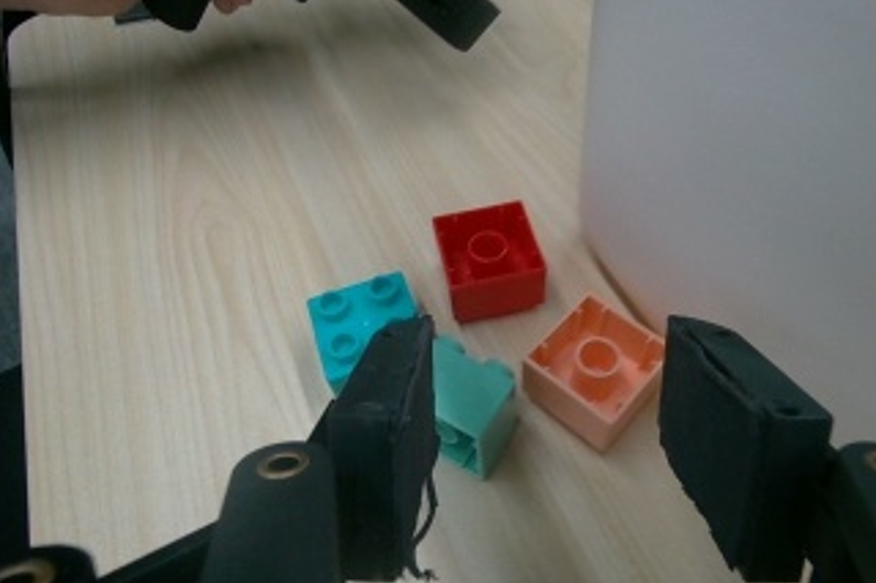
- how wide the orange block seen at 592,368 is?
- 33 millimetres
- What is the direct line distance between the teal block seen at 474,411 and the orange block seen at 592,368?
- 43 millimetres
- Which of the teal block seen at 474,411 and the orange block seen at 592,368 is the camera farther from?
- the orange block
